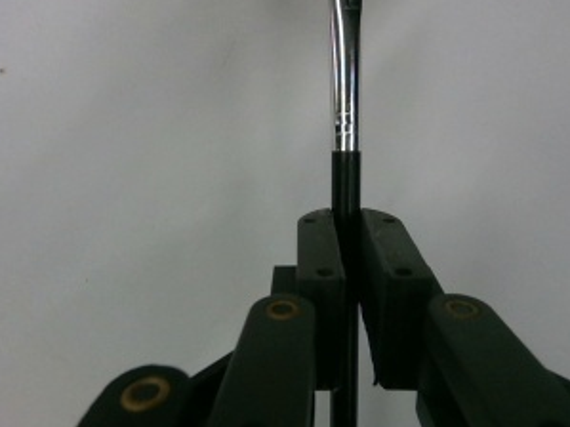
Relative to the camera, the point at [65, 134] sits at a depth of 16 centimetres.
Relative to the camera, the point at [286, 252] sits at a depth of 15 centimetres.
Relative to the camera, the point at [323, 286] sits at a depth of 7 centimetres.
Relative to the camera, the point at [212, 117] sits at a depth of 16 centimetres.
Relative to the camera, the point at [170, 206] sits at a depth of 15 centimetres.
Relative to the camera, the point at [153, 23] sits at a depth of 16 centimetres.
